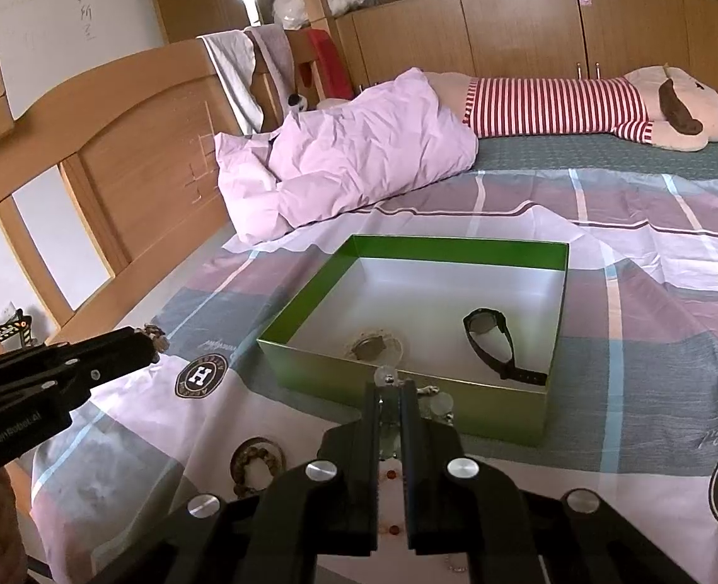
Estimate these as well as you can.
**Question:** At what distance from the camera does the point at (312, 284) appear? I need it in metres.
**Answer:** 0.45m.

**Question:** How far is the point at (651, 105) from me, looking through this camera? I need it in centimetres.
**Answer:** 71cm.

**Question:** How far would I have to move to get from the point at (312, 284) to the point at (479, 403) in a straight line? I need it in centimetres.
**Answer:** 25cm.

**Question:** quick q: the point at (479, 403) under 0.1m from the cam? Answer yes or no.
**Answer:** No.

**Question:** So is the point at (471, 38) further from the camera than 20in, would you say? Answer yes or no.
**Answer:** Yes.

